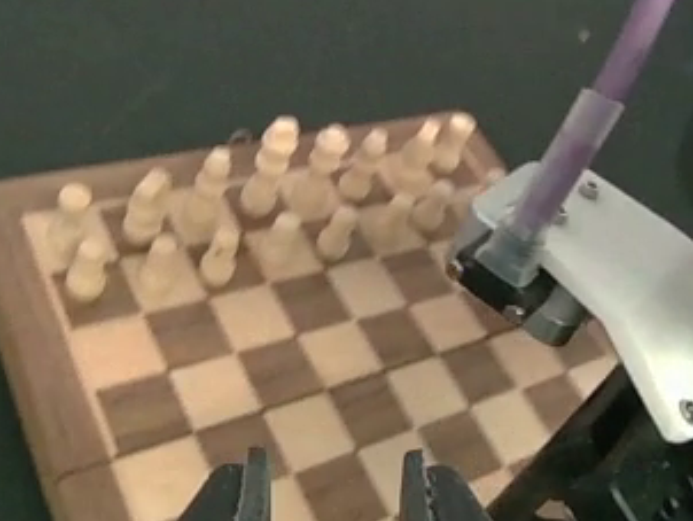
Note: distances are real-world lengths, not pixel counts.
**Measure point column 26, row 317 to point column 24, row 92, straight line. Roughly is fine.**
16 cm

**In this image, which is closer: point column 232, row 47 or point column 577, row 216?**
Point column 577, row 216

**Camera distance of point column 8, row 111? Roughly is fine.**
46 cm

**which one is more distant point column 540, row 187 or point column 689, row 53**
Point column 689, row 53

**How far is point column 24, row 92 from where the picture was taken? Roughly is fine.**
47 cm

